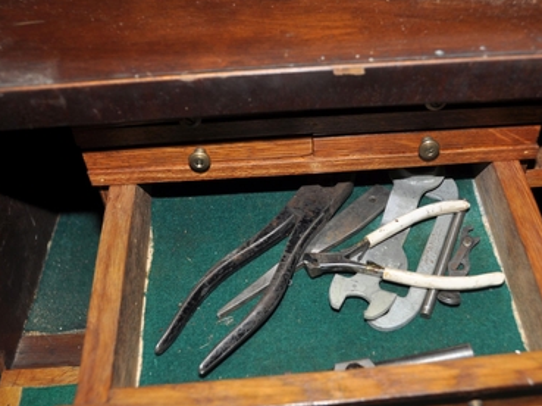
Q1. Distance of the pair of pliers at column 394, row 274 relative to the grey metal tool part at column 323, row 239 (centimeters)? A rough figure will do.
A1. 5 cm.

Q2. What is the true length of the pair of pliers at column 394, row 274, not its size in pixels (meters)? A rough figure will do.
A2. 0.11 m.

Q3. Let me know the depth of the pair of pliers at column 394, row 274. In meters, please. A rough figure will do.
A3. 0.62 m.

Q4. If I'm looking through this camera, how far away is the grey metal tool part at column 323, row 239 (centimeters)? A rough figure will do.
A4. 65 cm.

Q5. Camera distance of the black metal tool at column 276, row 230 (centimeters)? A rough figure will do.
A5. 65 cm.

